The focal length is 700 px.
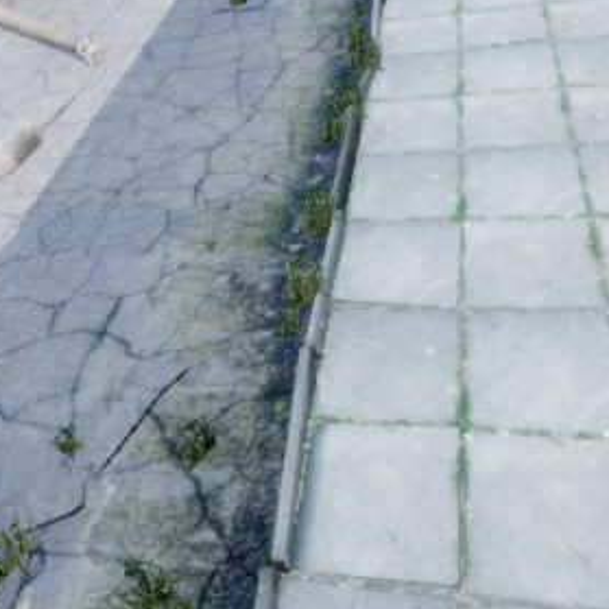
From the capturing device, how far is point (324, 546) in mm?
4314

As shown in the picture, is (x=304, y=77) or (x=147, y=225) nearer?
(x=147, y=225)

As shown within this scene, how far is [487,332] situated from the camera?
5.14 meters

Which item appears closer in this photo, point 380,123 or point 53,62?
point 380,123

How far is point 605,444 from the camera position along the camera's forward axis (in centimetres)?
445

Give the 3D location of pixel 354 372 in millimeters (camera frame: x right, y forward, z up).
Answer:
(339, 5109, -438)

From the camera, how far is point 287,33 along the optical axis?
9017mm

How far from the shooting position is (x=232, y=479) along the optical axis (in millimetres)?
4715

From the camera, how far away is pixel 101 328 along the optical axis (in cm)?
584

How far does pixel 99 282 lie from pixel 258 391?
6.69 ft

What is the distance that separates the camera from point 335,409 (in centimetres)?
493

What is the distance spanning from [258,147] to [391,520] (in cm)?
424

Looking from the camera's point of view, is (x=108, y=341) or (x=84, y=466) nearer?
(x=84, y=466)

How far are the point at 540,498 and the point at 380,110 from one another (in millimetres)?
4410

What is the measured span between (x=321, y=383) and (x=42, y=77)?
7.00 metres

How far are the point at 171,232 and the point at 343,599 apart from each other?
11.9 feet

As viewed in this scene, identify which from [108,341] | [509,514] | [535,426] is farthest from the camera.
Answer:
[108,341]

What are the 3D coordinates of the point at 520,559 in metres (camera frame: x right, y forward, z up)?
(1.14, 4.11, -1.33)

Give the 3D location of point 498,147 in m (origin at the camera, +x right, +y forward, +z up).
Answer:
(1.82, 6.54, 1.51)

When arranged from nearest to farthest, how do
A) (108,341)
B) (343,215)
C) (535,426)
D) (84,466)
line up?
(535,426) → (84,466) → (108,341) → (343,215)

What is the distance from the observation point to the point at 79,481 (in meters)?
4.85

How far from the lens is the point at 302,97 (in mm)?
7806

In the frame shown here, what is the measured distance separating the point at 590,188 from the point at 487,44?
2.78 metres
